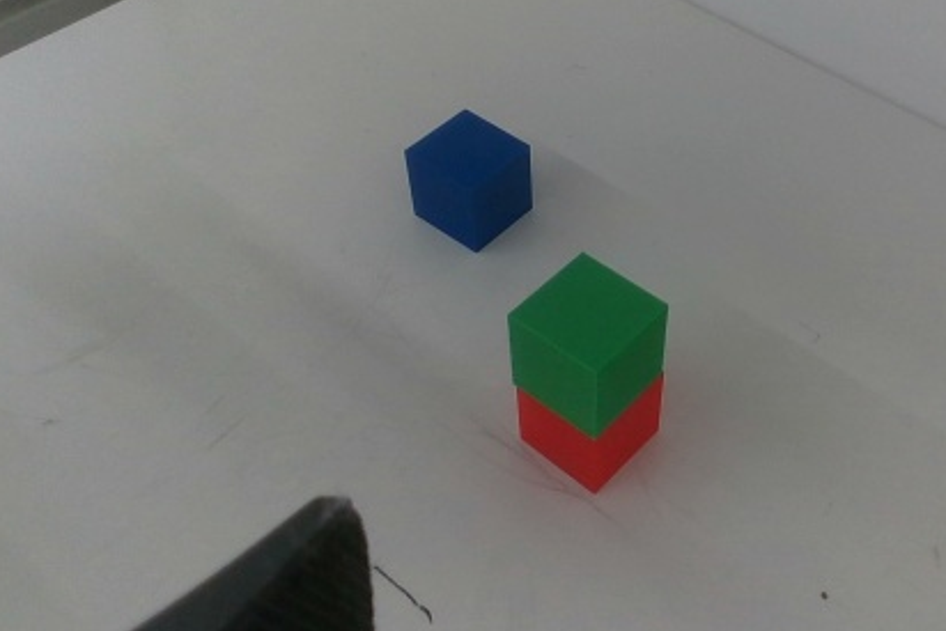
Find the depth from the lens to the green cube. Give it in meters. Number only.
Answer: 0.448
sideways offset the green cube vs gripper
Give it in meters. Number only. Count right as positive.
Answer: -0.025
